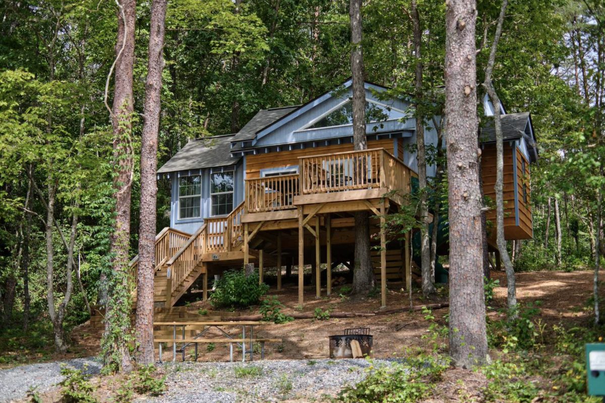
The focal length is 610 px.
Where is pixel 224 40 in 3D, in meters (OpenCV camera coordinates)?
(-2.42, -5.00, 18.98)

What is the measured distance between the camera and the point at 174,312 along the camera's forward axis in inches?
652

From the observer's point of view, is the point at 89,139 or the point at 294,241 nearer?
the point at 89,139

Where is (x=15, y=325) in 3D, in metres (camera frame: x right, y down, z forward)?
(-9.49, 4.11, 20.22)

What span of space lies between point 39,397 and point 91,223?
20669 mm

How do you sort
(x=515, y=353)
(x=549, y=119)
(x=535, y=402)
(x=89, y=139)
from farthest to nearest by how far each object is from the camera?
(x=549, y=119) → (x=89, y=139) → (x=515, y=353) → (x=535, y=402)

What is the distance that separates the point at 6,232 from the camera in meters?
17.1

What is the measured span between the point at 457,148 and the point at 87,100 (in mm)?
10067

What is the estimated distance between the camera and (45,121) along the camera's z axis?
1416 centimetres

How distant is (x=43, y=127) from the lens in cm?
1806

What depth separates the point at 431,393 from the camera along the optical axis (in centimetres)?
797

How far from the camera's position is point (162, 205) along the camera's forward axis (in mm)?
29984

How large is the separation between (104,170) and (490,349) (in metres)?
7.55

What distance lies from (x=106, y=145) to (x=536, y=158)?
51.9 feet

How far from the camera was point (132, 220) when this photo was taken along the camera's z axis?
94.1 ft

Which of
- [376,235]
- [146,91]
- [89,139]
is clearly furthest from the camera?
[376,235]

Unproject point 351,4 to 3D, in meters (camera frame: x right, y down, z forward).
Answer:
(1.45, -5.87, 18.17)

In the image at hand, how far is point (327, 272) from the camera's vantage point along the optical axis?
17359 millimetres

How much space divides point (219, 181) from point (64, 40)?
7.08m

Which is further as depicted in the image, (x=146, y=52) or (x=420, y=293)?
(x=146, y=52)

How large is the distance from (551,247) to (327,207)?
1795 centimetres

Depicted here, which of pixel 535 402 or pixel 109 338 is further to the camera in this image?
pixel 109 338

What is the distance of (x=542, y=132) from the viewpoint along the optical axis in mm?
26156
